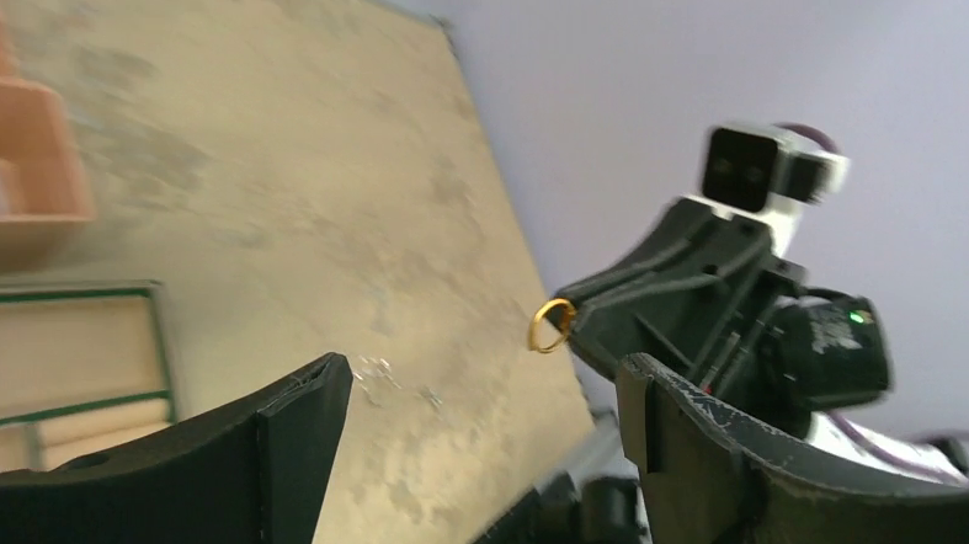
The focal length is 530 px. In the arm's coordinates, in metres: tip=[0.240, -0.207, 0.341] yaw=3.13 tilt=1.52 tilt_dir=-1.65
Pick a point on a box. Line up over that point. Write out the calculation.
Box: pixel (80, 357)
Spot straight below the gripper: (78, 529)
Error right in the image ≈ -0.048 m
Error up in the image ≈ 0.080 m
Image right, in the arm's axes = (cos(yaw), sin(yaw)) = (cos(3.13), sin(3.13)) = (-1.000, 0.012)
Image up, in the arm's axes = (-sin(yaw), cos(yaw)) = (-0.012, -1.000)
Move = error right · image right + error up · image up = -0.048 · (-1.000, 0.012) + 0.080 · (-0.012, -1.000) = (0.047, -0.081) m
Target = tip + move = (0.240, -0.207) + (0.047, -0.081) = (0.287, -0.288) m
Distance to move = √(0.047² + (-0.081)²) = 0.094 m
Lined up before moving (within 0.02 m)? 0.094 ≥ 0.02, so no
